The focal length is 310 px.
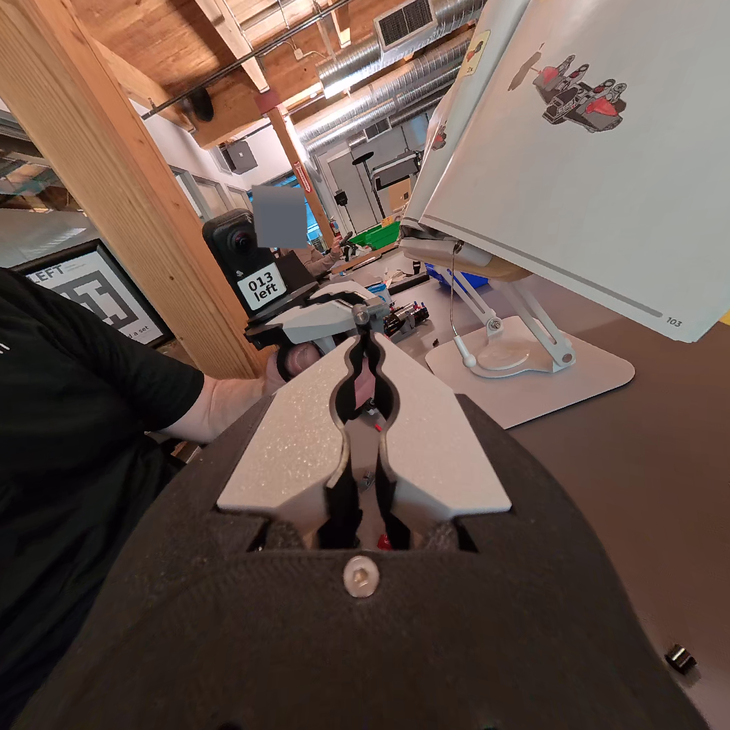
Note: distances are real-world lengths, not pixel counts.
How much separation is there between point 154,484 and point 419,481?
0.380m

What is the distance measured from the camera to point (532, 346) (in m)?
0.380

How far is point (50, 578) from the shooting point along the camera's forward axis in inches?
9.49

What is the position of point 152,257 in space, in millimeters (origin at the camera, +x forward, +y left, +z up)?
(767, 533, 270)

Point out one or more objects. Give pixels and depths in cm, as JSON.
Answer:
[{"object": "white stand", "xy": [525, 366], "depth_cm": 35.2}, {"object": "part-built lego model", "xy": [404, 315], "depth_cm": 58.8}, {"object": "open instruction book", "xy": [572, 166], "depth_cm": 16.4}]

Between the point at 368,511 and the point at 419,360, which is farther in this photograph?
the point at 419,360

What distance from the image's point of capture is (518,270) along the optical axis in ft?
0.654

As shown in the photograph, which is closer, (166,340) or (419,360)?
(419,360)

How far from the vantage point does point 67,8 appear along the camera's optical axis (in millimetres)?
668

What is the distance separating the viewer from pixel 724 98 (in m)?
0.128

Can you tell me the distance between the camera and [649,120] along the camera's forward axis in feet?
0.468

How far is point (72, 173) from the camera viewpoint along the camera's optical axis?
689 millimetres

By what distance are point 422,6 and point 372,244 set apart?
372.1cm

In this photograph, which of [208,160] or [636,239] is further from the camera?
[208,160]

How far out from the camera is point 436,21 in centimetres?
356.3

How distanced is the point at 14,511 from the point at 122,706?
1.076 ft

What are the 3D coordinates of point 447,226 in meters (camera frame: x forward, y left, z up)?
(0.222, -0.060, 0.100)

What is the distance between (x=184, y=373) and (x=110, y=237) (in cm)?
57.3
